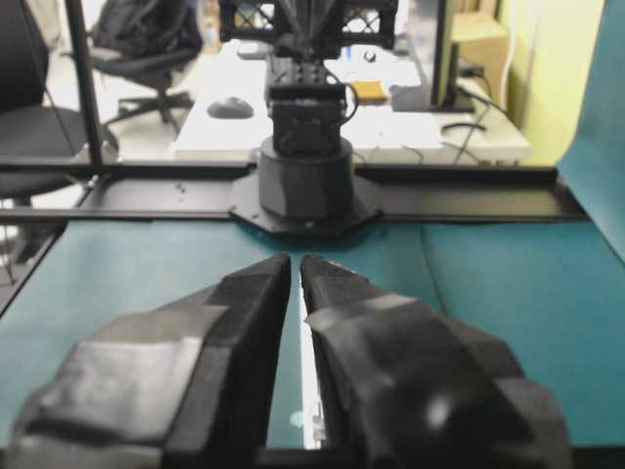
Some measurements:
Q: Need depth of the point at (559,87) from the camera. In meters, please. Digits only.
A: 2.504
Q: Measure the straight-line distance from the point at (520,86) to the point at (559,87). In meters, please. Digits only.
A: 0.356
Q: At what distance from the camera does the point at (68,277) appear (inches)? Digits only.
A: 28.1
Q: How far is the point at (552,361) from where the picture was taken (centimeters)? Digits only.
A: 60.4
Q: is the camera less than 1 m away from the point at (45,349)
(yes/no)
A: yes
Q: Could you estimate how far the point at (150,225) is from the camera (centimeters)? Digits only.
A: 82.6
